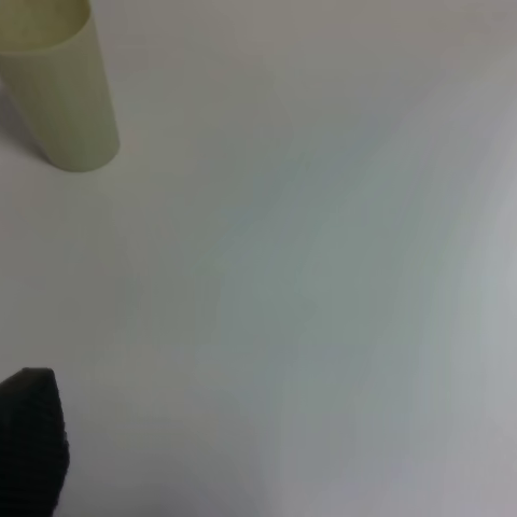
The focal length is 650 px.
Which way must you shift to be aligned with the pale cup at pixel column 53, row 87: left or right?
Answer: left
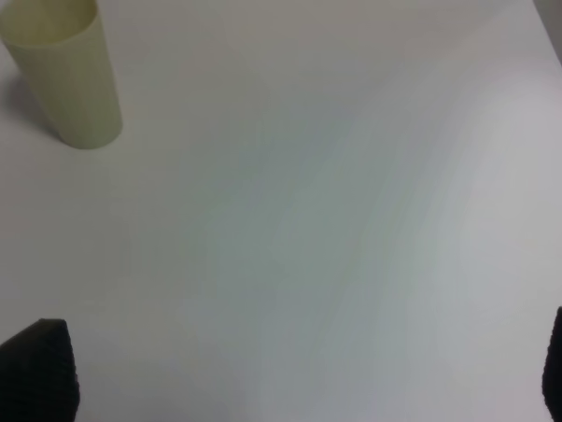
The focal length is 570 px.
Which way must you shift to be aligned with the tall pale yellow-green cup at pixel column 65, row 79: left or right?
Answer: left
